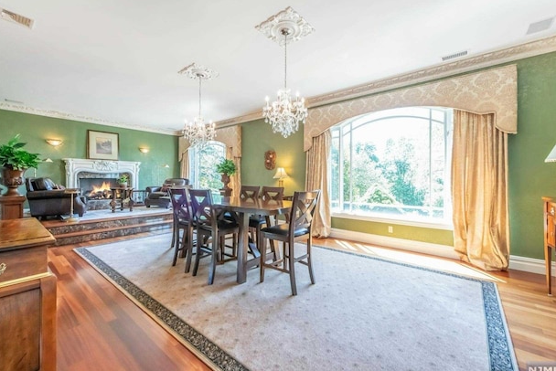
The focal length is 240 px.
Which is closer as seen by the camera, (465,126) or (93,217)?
(465,126)

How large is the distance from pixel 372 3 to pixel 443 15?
2.70ft

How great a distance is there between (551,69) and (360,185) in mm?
2853

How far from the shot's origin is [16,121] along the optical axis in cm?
592

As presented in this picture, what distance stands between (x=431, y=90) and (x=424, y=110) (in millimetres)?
418

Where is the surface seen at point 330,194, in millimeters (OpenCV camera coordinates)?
(1056, 174, 4897)

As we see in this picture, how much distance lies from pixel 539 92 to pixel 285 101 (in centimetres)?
314

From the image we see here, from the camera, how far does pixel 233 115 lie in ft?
21.5

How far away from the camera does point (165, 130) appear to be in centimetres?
847

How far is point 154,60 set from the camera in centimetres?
351

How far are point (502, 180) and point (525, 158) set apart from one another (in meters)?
0.37

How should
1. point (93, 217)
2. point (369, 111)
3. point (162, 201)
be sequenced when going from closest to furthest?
point (369, 111) < point (93, 217) < point (162, 201)

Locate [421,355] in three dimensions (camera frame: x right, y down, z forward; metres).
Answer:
(0.96, 1.14, 1.64)

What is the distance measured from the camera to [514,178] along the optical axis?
3.18 meters

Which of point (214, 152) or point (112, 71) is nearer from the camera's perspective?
point (112, 71)

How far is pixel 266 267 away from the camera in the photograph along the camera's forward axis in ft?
8.80

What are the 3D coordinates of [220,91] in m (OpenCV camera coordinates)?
(-1.11, -1.82, 4.76)

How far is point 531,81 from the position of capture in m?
3.07

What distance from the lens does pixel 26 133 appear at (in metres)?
6.05

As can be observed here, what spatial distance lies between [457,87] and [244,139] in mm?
4644

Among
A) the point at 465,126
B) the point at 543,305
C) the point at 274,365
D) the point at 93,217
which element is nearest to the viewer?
the point at 274,365

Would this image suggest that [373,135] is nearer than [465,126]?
No

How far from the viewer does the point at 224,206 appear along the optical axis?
2.74 meters
